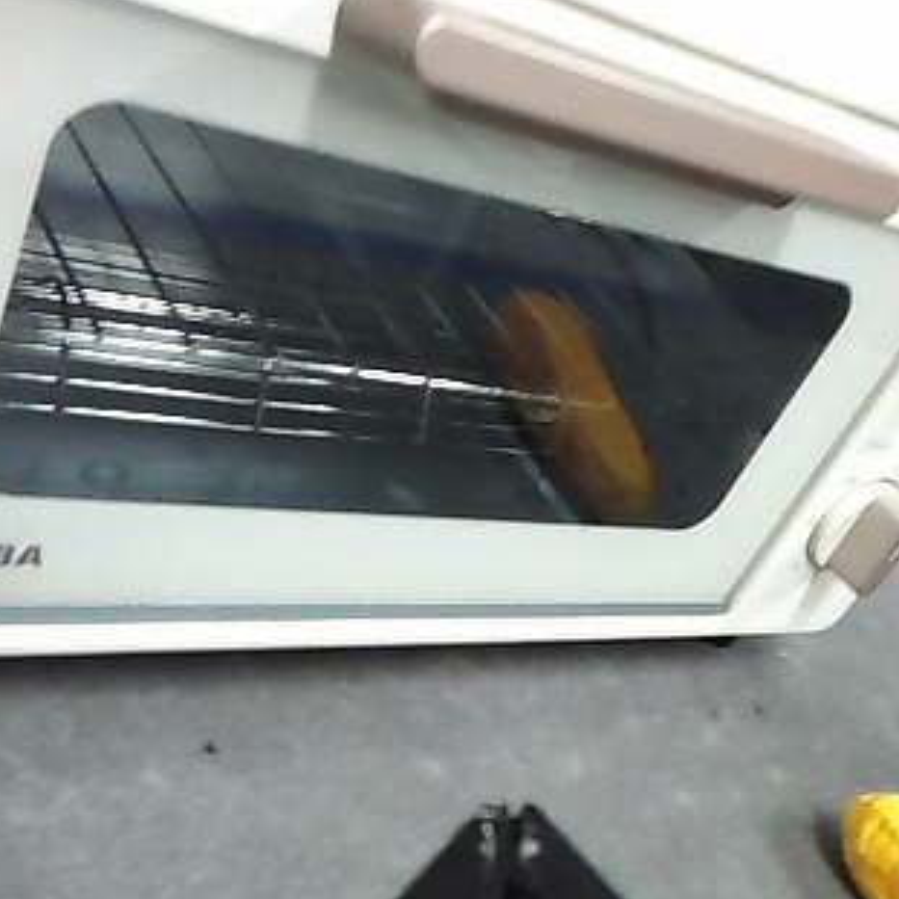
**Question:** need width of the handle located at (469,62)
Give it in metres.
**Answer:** 0.015 m

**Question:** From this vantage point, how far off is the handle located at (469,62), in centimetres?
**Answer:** 22.9 cm

